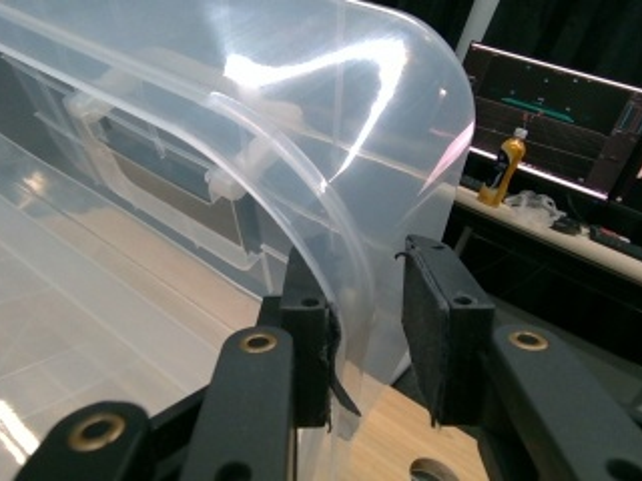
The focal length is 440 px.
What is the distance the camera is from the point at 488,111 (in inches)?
56.47

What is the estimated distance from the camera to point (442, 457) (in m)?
0.40

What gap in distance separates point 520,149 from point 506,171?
0.218 feet

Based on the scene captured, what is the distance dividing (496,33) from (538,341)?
163.5cm

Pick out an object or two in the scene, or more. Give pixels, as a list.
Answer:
- lid [350,181]

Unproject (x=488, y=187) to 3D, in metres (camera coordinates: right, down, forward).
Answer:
(0.465, -0.147, 1.198)

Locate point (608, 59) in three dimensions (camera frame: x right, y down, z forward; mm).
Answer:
(893, -563, 1320)

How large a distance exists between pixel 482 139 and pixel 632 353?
1.07 metres

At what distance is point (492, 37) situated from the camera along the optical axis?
56.85 inches

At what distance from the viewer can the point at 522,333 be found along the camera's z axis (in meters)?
0.07

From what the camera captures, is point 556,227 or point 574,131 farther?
point 574,131

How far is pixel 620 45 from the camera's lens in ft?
4.27

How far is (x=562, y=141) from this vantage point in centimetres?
136.8

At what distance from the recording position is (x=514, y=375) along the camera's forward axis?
0.210 ft

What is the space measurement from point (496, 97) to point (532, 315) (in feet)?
2.62

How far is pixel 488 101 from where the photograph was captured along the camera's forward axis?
1.43 m

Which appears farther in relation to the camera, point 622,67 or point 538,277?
point 538,277
